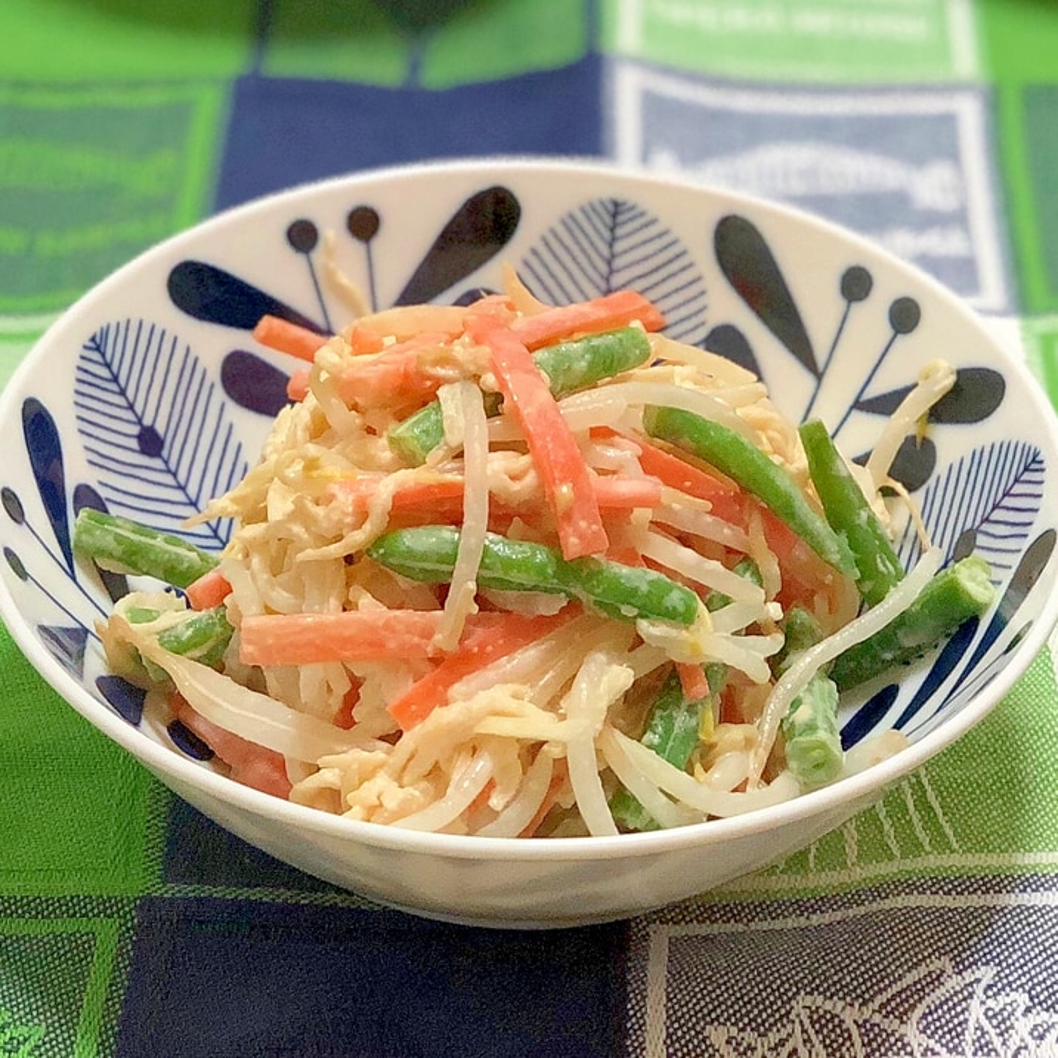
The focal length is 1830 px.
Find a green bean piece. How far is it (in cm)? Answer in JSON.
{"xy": [538, 574], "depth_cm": 26.6}
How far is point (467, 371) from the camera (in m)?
0.28
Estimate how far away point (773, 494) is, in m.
0.28
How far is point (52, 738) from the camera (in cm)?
29.8
